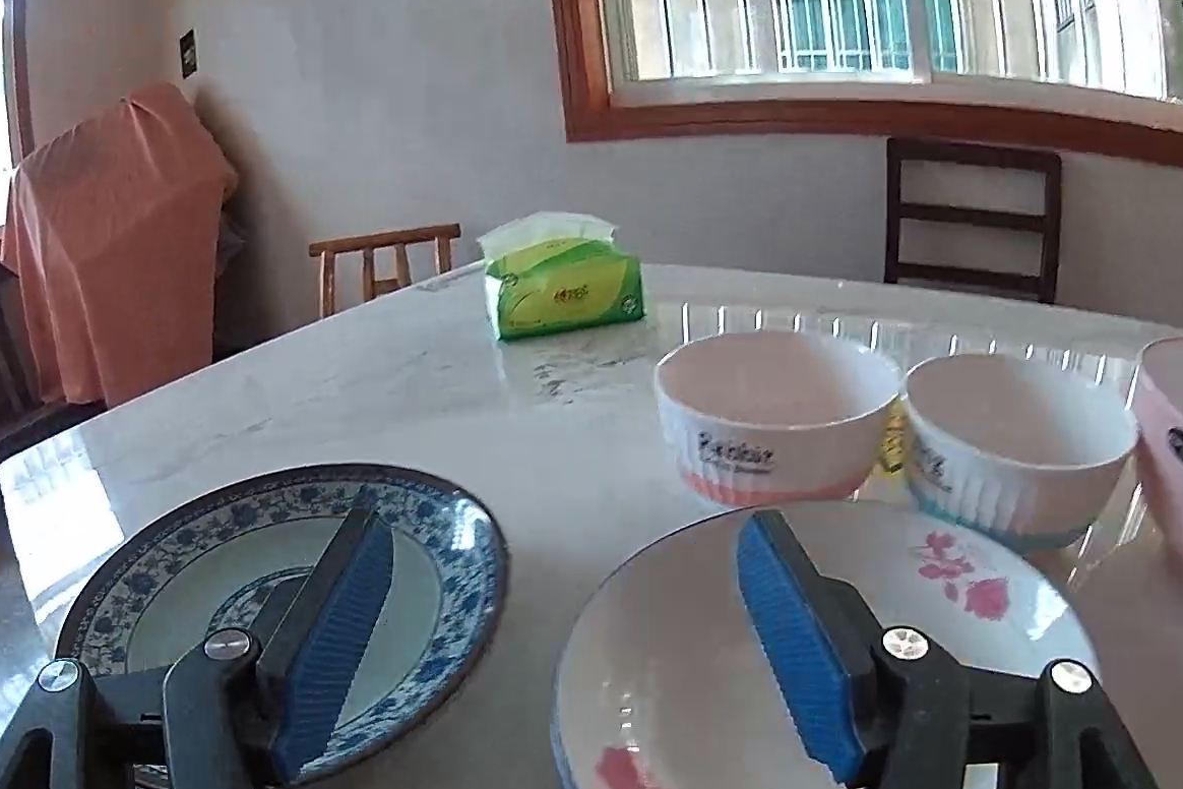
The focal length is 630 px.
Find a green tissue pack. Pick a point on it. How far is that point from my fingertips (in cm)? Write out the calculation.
Where the fingertips would meet: at (568, 528), depth: about 12.9 cm
Green tissue pack: at (557, 274), depth: about 53.8 cm
Forward = object depth - fingertip depth = 53.8 - 12.9 = 40.9 cm
Right of the fingertips: about -0.6 cm
Down from the fingertips: about -10.7 cm
Straight-line distance = sqrt(forward^2 + right^2 + down^2) = sqrt(40.9^2 + (-0.6)^2 + (-10.7)^2) = 42.3 cm
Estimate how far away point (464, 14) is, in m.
1.386
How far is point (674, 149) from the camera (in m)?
1.241
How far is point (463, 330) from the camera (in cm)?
58.8
